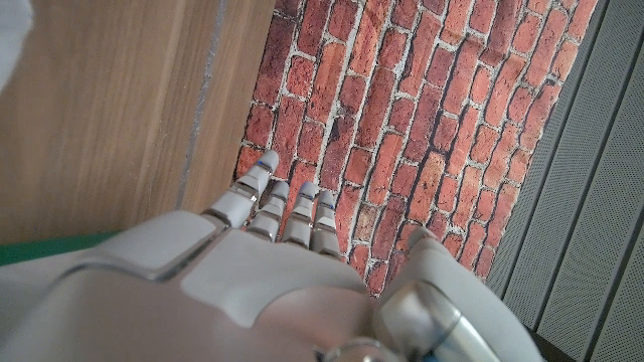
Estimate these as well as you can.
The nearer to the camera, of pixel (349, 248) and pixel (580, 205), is pixel (349, 248).
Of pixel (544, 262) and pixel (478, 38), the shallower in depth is pixel (478, 38).
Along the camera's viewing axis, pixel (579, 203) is 111.4 cm out.
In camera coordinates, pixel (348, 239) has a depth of 63.7 cm.
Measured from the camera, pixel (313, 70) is 55.2 cm away.
